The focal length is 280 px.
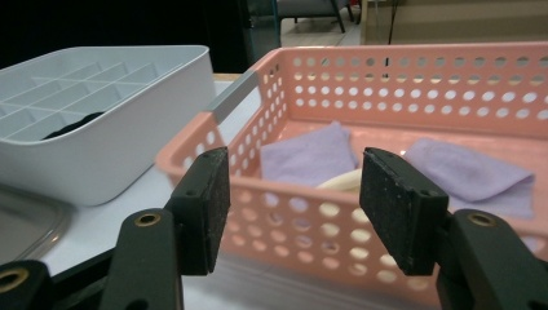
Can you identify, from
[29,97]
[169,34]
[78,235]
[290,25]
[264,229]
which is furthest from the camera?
[290,25]

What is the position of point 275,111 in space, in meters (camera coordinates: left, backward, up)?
(-0.003, -0.299, 0.046)

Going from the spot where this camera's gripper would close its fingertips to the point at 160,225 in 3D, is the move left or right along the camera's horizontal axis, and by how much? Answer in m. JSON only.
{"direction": "left", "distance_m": 0.034}

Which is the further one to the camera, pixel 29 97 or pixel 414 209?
pixel 29 97

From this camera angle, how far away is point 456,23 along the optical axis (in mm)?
1242

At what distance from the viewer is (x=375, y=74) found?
27.9 centimetres

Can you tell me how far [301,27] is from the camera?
139.37 inches

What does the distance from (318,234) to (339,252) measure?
0.053ft

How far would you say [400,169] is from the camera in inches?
3.18

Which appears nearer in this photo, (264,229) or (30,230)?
(264,229)

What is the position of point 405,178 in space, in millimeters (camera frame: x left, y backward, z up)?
(-36, -76, -7)

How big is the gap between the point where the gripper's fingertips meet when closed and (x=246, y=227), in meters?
0.070

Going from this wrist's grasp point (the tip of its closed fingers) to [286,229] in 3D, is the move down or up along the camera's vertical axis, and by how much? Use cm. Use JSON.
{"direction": "down", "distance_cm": 3.4}

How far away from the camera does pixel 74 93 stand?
38.4 centimetres

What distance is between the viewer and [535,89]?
0.784 feet

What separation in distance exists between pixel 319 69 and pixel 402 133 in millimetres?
108

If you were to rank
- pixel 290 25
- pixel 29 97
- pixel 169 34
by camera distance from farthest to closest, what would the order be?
pixel 290 25, pixel 169 34, pixel 29 97

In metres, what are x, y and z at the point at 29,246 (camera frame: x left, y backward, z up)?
(0.199, -0.227, -0.074)

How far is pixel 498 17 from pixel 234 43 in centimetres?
118.4

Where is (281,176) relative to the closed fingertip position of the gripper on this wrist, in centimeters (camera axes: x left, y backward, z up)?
(0.2, -13.0, -1.2)

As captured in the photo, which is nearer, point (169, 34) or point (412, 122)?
point (412, 122)

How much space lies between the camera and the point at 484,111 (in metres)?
0.261

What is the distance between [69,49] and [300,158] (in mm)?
471

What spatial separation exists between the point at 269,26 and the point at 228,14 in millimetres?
538

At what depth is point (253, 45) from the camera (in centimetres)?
160.8

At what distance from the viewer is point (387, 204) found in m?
0.081

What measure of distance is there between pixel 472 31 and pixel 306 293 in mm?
1510
